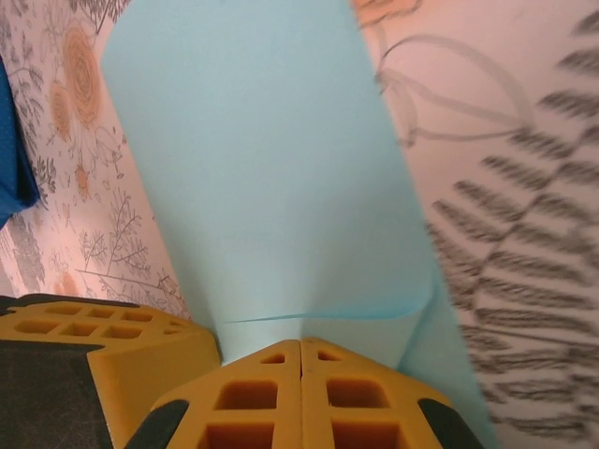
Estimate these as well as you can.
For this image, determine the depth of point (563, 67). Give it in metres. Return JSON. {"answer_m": 0.047}
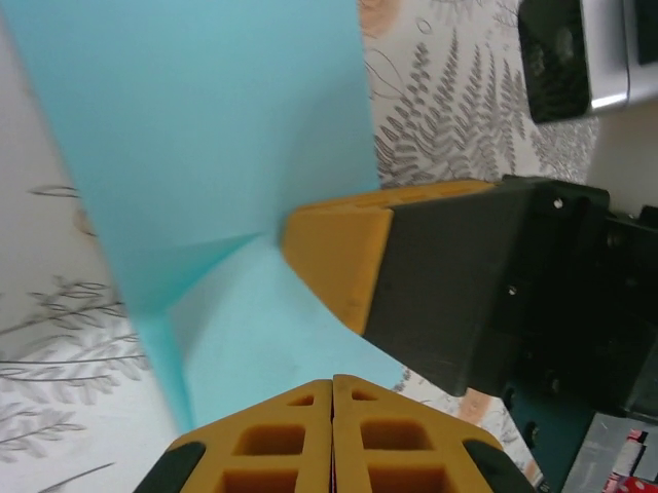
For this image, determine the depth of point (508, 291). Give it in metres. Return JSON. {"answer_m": 0.106}
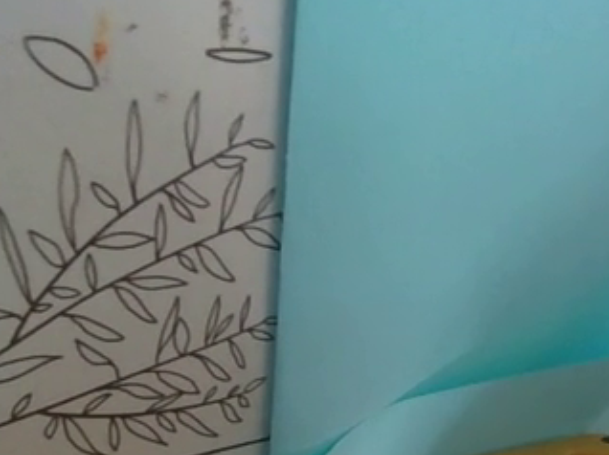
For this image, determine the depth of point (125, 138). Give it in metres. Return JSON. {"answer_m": 0.072}
